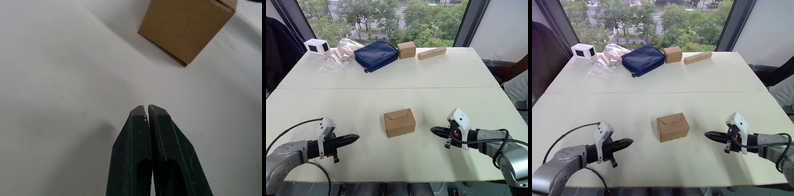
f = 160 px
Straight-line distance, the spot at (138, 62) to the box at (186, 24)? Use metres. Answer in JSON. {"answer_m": 0.056}
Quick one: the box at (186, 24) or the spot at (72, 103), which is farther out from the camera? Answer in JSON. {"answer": "box at (186, 24)"}
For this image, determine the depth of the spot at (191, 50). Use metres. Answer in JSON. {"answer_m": 0.162}
